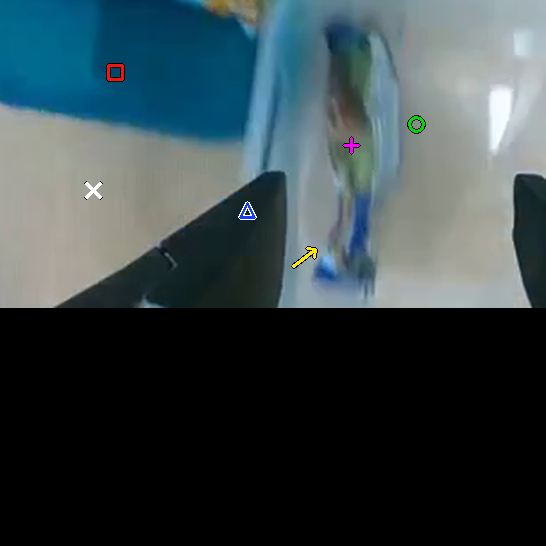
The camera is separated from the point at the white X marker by 322 millimetres.
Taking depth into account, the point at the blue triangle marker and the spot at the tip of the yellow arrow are 214 millimetres apart.
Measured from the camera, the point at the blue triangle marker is 88 millimetres away.
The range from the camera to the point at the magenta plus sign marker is 263 millimetres.
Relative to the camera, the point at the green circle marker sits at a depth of 281 millimetres.
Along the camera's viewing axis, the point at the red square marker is 314 millimetres out.
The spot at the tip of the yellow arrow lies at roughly 297 millimetres from the camera.
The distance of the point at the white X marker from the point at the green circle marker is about 172 millimetres.
